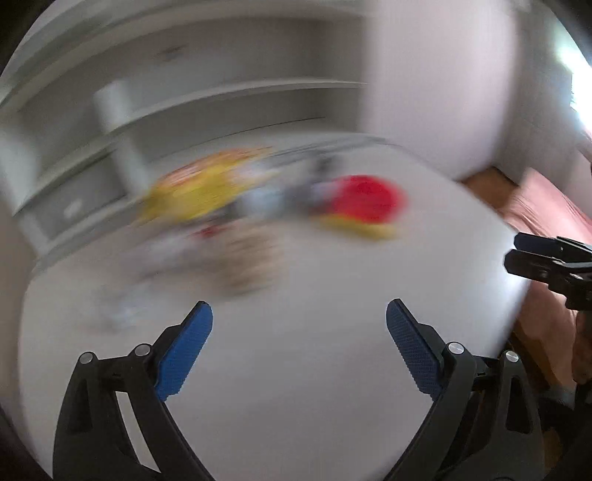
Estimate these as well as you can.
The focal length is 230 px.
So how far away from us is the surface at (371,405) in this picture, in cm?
Depth: 12.5 centimeters.
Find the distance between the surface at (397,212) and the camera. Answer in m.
It's 0.265 meters away.
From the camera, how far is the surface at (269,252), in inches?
Approximately 7.7 inches.
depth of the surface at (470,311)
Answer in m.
Its depth is about 0.169 meters.
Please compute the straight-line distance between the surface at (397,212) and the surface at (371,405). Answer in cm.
It's about 21.9 centimeters.
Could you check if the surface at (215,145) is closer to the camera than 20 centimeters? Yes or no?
no
